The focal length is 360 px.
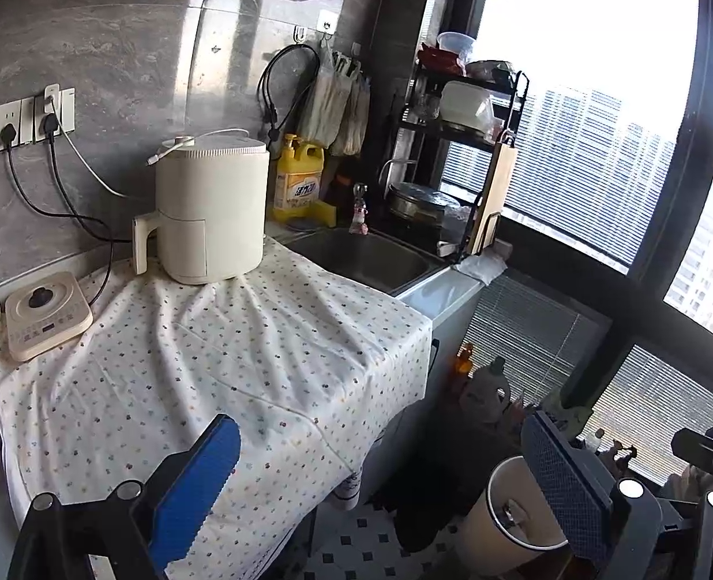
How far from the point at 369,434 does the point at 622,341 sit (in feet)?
2.871

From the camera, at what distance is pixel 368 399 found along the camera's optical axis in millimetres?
519

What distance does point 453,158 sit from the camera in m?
1.121

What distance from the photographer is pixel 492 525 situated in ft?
1.753

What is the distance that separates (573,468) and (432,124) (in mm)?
996

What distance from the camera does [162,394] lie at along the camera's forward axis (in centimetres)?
39.9

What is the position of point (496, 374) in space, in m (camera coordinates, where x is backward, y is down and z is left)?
(-1.099, 0.278, -0.468)

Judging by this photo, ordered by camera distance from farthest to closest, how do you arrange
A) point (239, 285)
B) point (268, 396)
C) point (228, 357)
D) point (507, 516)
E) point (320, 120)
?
point (320, 120) > point (507, 516) > point (239, 285) > point (228, 357) > point (268, 396)

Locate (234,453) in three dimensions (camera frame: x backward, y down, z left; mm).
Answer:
(-105, 54, 42)

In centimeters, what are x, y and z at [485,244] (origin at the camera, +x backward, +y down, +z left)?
(-94.6, -13.2, -36.0)

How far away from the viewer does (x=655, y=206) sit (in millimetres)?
737

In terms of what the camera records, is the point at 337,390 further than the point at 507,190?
No

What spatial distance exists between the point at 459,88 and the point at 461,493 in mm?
1471

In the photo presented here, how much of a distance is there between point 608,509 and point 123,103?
837 mm

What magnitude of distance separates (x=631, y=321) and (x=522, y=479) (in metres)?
0.596

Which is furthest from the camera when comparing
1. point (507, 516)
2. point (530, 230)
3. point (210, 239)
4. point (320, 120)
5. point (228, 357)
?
point (530, 230)

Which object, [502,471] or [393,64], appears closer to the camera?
[502,471]

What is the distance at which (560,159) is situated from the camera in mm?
896

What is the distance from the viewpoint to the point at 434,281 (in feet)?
2.681

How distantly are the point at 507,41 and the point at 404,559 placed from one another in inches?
71.54

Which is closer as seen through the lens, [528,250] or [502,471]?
[502,471]

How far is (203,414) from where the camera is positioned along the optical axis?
1.273ft

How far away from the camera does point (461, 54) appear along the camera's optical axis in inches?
32.40
